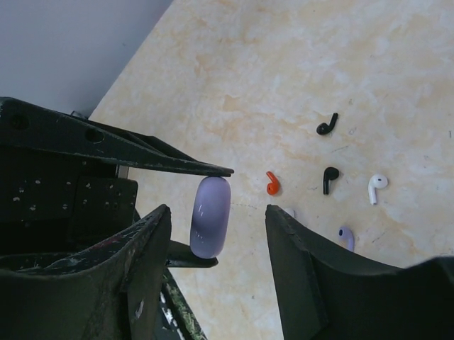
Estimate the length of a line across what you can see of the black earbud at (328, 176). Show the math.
True size ≈ 2.6 cm
Opposite edges: (322, 188), (334, 168)
Size in pixels = sqrt((334 - 322)^2 + (188 - 168)^2) = 23 px
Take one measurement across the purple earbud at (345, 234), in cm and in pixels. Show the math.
True size ≈ 2.4 cm
Opposite edges: (341, 227), (353, 246)
Size in pixels = sqrt((353 - 341)^2 + (246 - 227)^2) = 22 px
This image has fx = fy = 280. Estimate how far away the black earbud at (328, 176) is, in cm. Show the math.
Distance = focal length * true size / size in pixels = 280 * 2.6 / 23 = 31.7 cm
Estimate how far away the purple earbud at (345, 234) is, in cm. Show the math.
Distance = focal length * true size / size in pixels = 280 * 2.4 / 22 = 30.5 cm
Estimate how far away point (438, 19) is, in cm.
30.7
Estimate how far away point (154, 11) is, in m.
0.66
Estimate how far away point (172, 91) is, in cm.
51.7
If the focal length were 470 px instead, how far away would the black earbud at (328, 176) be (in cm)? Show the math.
Distance = focal length * true size / size in pixels = 470 * 2.6 / 23 = 53.1 cm
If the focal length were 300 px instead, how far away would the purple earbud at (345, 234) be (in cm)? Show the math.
Distance = focal length * true size / size in pixels = 300 * 2.4 / 22 = 32.7 cm
